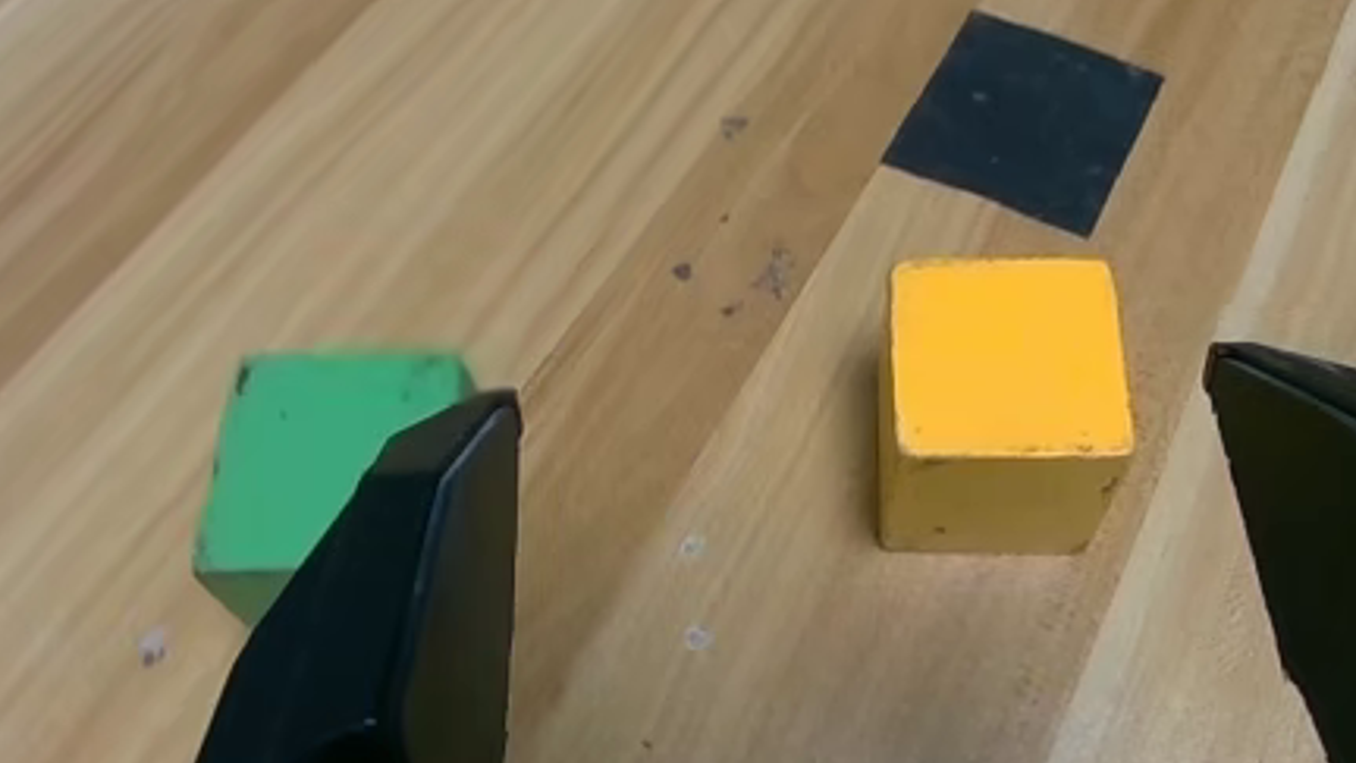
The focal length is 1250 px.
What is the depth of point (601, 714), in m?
0.220
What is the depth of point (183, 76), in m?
0.310
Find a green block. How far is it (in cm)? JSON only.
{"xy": [315, 416], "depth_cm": 21.1}
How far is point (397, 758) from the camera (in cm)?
7.6
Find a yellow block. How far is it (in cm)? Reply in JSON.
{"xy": [1006, 434], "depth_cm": 20.5}
